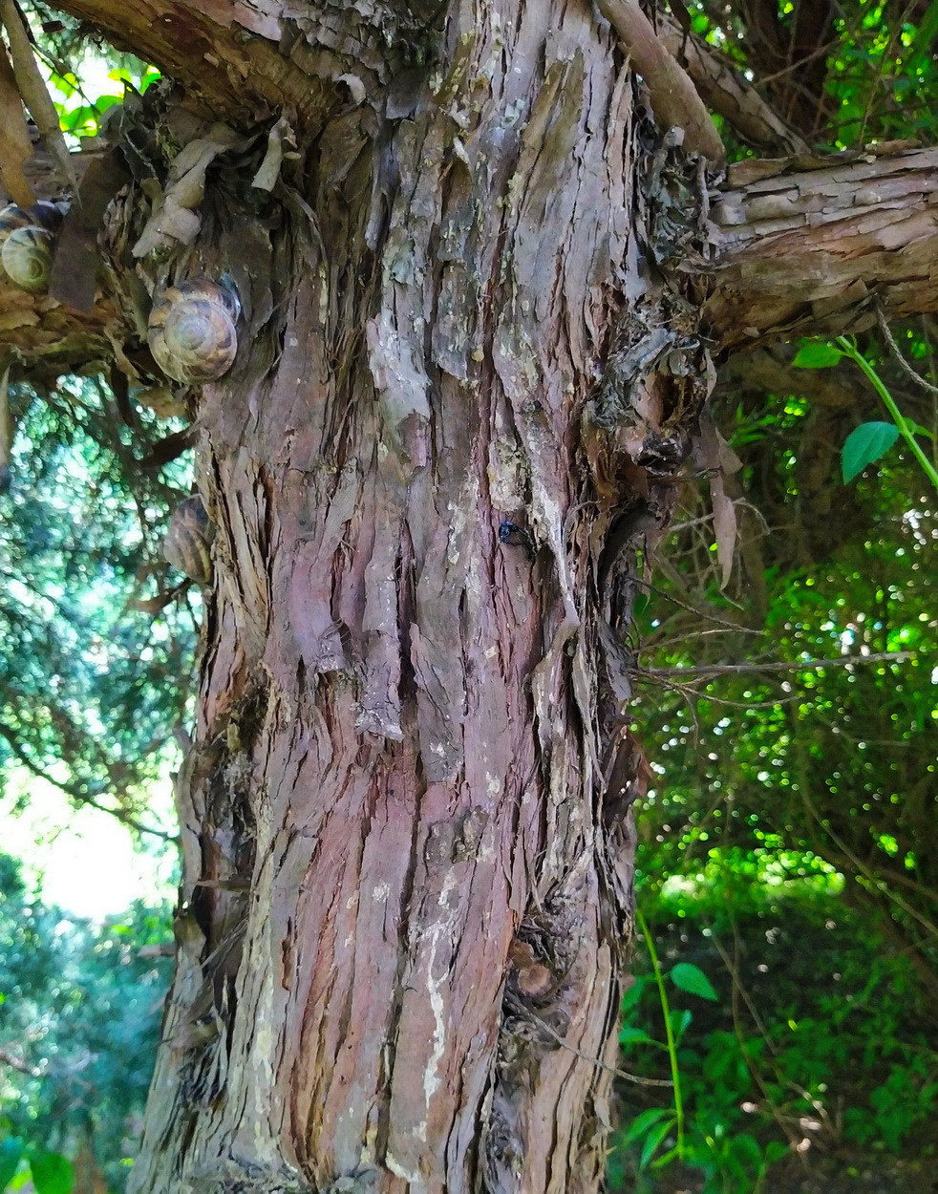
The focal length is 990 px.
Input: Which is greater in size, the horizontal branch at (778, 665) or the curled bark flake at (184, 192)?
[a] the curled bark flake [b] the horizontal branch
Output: [b] the horizontal branch
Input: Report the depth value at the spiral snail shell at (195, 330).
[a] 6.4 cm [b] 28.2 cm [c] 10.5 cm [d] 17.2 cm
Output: [b] 28.2 cm
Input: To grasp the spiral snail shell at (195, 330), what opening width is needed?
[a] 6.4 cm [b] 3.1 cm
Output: [b] 3.1 cm
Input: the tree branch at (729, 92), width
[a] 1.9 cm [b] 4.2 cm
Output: [a] 1.9 cm
